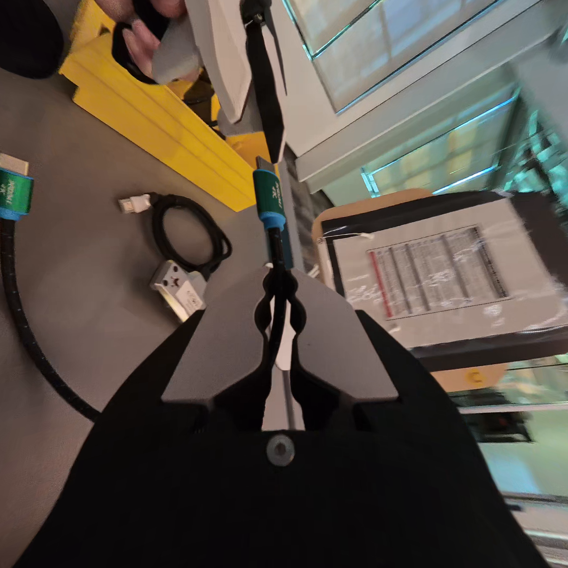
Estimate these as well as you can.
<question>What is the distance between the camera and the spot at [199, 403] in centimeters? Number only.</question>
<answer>6.3</answer>
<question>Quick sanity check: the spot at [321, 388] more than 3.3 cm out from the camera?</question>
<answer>Yes.</answer>
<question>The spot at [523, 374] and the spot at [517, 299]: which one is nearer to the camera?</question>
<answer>spot at [517, 299]</answer>
